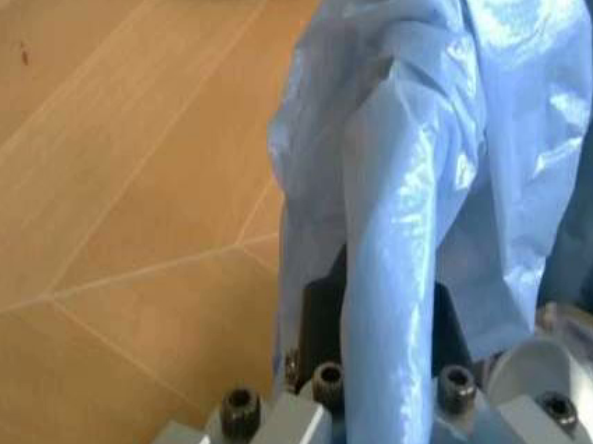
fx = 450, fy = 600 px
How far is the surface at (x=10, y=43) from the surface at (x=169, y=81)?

Estimated: 0.207 m.

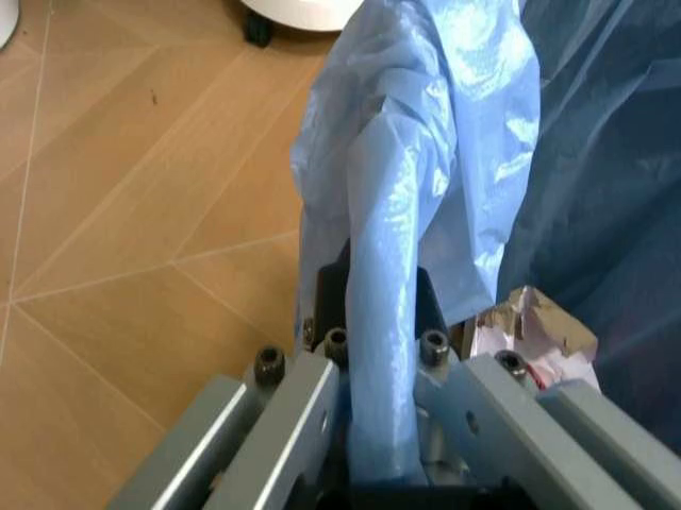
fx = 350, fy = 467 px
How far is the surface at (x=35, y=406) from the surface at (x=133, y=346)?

Estimated: 0.112 m.

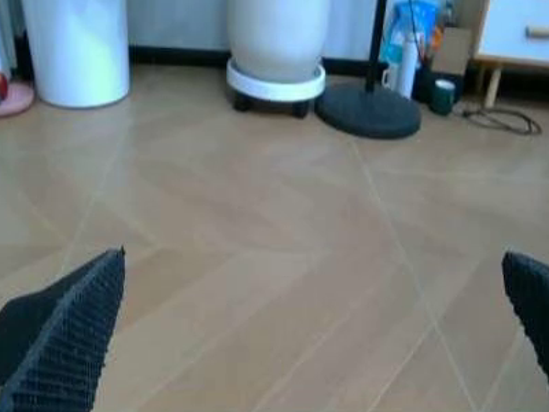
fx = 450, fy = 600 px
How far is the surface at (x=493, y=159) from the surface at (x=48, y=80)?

Estimated: 1.633 m.

